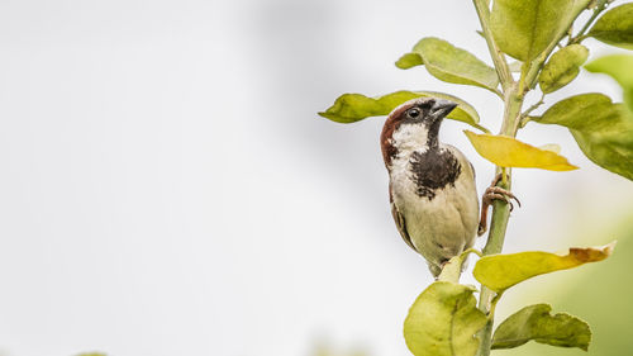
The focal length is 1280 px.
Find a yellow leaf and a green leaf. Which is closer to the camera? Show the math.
Yellow leaf: pixel (532, 265), depth ≈ 43.9 cm
Green leaf: pixel (389, 103), depth ≈ 50.8 cm
Comparison: 43.9 < 50.8
Closer: yellow leaf
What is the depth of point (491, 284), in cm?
45.3
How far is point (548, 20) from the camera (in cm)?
47.0
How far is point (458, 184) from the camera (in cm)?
73.5
